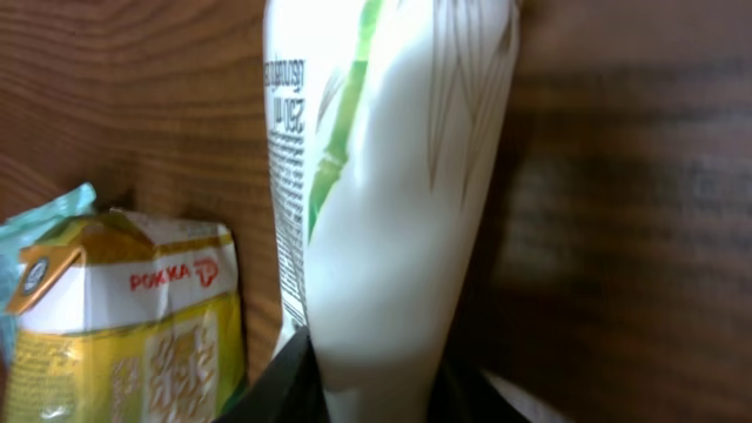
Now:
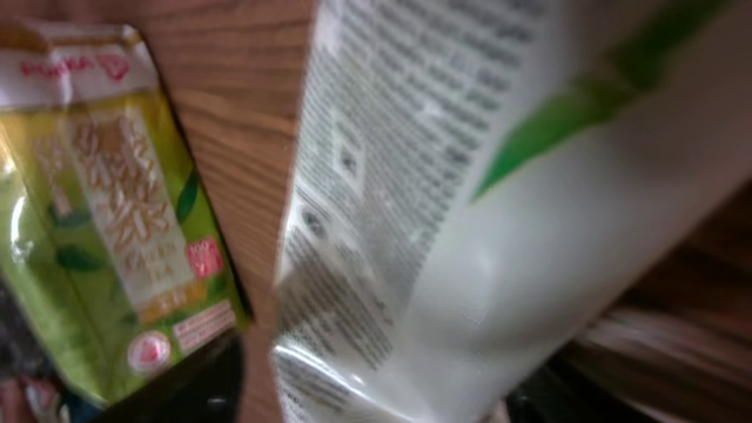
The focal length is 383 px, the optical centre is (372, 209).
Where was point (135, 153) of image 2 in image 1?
[199, 364]
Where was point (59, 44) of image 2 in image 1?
[166, 251]
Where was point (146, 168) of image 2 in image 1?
[204, 379]
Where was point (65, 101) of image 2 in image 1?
[159, 315]
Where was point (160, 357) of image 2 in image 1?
out of view
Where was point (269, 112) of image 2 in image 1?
hidden
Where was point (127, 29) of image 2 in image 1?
[221, 230]
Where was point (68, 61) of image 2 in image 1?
[171, 270]
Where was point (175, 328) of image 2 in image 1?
out of view
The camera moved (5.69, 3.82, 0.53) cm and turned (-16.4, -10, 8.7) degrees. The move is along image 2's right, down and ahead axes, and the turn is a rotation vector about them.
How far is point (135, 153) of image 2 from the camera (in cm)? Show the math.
Same point in image 1: (199, 364)
Lens distortion: small
Without the rotation = (199, 364) rotated by (16.4, 10, -8.7) degrees = (298, 258)
Disparity in x = 298 - 135 = 163 px
Pixels from centre = 298 - 372 = -74 px
Depth = (focal length * move right - pixels from centre * move ahead) / disparity = (383 * 5.69 - (-74) * 0.53) / 163 = (2179.27 - (-39.22)) / 163 = 2218.49 / 163 = 13.6 cm
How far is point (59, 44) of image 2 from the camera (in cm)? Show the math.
Same point in image 1: (166, 251)
Lens distortion: small
Without the rotation = (166, 251) rotated by (16.4, 10, -8.7) degrees = (246, 165)
Disparity in x = 246 - 59 = 187 px
Pixels from centre = 246 - 372 = -126 px
Depth = (focal length * move right - pixels from centre * move ahead) / disparity = (383 * 5.69 - (-126) * 0.53) / 187 = (2179.27 - (-66.78)) / 187 = 2246.05 / 187 = 12.0 cm
